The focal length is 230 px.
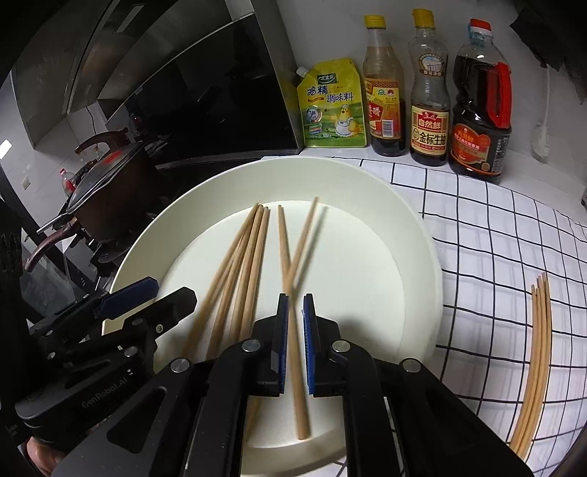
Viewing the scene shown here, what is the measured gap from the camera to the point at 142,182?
0.297 meters

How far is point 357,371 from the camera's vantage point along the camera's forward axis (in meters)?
0.065

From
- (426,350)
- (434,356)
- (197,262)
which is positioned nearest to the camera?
(426,350)

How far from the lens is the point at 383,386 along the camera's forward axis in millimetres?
66

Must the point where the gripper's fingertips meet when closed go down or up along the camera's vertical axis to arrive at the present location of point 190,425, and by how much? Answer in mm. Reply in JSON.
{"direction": "down", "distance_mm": 19}

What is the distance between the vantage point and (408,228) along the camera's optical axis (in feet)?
0.501

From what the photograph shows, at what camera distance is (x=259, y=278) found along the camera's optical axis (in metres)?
0.214

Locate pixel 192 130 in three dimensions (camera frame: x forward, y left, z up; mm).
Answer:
(481, 265, 310)

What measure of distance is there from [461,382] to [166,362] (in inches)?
10.47

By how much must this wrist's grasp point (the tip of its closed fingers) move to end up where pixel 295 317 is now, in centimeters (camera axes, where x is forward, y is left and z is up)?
(5.2, 0.0, -1.9)

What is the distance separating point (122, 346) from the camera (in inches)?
3.14

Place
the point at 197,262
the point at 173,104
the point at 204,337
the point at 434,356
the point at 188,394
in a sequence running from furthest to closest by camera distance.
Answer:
the point at 173,104 > the point at 197,262 > the point at 204,337 > the point at 434,356 > the point at 188,394

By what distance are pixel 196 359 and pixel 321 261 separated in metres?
0.148

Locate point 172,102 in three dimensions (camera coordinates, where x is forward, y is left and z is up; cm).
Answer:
(42.1, 31.1, 37.7)

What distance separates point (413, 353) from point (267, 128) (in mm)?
437

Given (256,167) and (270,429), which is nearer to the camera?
(270,429)

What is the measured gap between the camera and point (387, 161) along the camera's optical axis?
13.25 inches

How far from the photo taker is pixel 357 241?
0.213m

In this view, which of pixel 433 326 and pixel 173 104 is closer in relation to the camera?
pixel 433 326

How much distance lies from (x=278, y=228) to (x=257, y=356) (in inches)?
7.28

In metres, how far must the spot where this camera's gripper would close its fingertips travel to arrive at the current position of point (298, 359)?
0.054

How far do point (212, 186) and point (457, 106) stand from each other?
0.366m

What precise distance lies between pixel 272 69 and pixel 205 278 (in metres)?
0.345

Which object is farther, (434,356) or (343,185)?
(343,185)

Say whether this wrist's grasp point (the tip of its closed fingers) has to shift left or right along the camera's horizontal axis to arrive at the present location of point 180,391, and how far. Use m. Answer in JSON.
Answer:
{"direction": "left", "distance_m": 0.036}

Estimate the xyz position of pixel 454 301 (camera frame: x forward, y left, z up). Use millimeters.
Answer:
(170, -151, -47)

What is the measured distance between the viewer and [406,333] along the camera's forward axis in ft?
0.451
